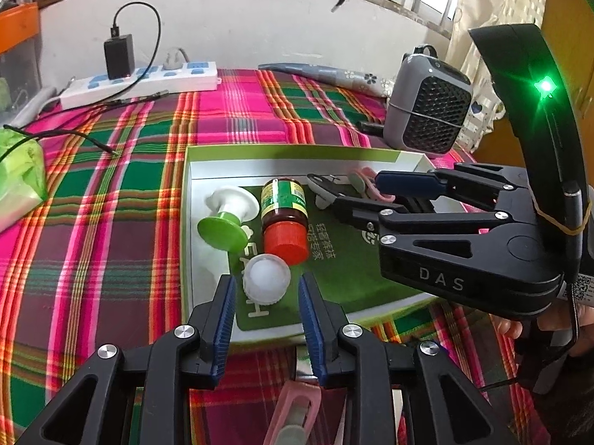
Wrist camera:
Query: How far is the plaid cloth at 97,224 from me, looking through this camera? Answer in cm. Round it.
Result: Around 17 cm
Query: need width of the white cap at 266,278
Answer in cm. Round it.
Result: Around 3 cm
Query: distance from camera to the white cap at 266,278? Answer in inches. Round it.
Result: Around 6 in
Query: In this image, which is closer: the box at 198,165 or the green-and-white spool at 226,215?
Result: The green-and-white spool
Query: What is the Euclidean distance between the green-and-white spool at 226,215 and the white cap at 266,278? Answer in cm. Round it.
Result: Around 5 cm
